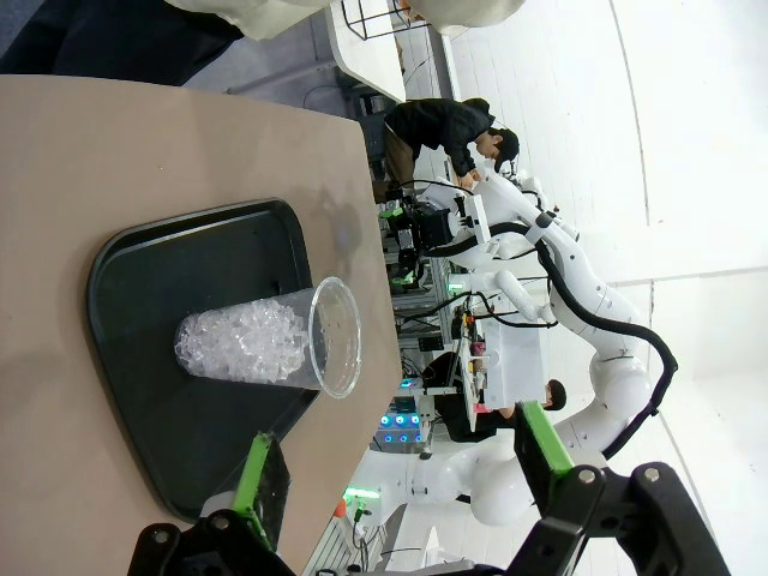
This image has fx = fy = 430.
* **closer to camera (the tray vs the cup):** The cup.
* **the ice width (real):** 0.061 m.
* **Euclidean the cup near <297, 339>–the ice near <255, 341>:** 0.039 m.
